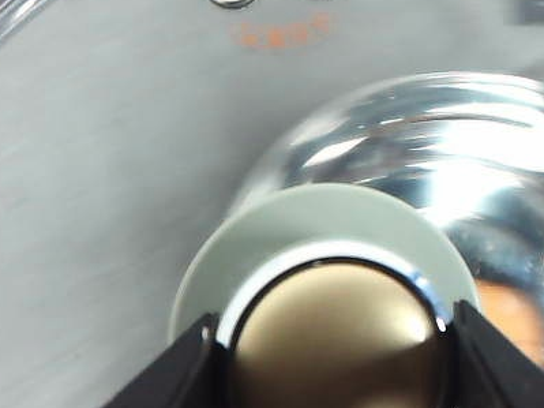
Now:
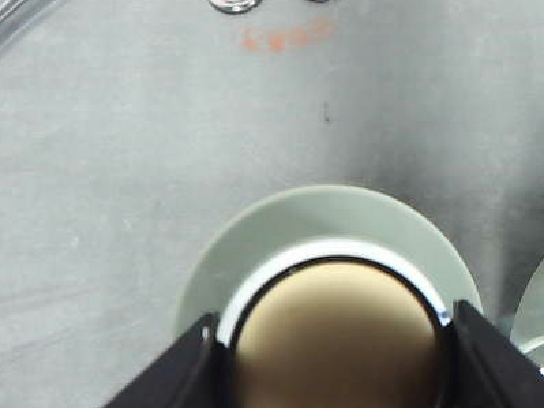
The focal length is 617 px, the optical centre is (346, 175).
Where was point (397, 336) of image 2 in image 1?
moved
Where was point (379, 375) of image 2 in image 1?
moved
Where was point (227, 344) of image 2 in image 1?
on the gripper
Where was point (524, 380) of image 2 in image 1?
on the gripper
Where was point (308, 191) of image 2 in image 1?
moved
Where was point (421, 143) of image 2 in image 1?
[126, 189]
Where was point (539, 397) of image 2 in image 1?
on the gripper
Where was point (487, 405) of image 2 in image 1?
on the gripper
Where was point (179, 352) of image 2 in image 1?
on the gripper
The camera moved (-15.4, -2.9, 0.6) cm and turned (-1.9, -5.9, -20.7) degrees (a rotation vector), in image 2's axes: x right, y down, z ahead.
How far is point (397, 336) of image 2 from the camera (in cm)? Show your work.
Same point in image 1: it moved, so can't triangulate
Depth by eye ≈ 11.4 cm
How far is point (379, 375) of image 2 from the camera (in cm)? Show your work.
Same point in image 1: it moved, so can't triangulate
Depth by eye ≈ 11.3 cm
